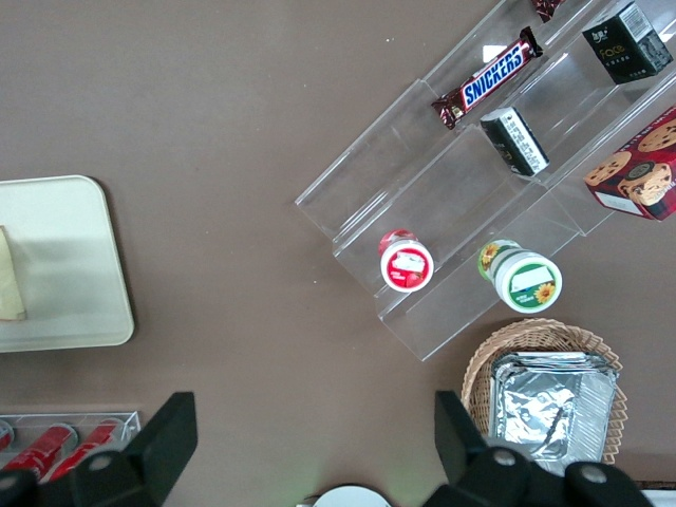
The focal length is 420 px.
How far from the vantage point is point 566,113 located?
54.5 cm

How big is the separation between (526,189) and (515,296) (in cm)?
23.4

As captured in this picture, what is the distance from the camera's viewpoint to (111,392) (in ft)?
2.251

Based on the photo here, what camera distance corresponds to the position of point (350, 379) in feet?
2.158

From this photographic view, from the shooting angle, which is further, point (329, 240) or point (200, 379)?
point (200, 379)

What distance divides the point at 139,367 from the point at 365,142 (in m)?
0.496

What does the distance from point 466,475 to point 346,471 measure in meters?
0.683

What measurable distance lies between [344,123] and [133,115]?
0.937ft

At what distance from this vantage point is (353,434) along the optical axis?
26.88 inches

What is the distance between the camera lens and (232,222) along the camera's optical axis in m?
0.602

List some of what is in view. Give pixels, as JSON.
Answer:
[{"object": "sandwich", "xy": [12, 278]}, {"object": "tray", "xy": [63, 265]}]

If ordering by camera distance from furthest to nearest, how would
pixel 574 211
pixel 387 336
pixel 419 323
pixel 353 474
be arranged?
pixel 353 474, pixel 387 336, pixel 419 323, pixel 574 211

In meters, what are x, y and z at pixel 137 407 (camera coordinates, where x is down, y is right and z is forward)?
(0.256, -0.337, 0.689)

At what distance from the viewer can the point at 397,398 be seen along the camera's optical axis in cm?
66.4

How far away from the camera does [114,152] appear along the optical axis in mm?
582

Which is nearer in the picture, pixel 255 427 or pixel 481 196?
pixel 481 196

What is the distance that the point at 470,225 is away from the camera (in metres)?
0.588

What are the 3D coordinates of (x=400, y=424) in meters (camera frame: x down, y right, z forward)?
(0.279, 0.090, 0.675)
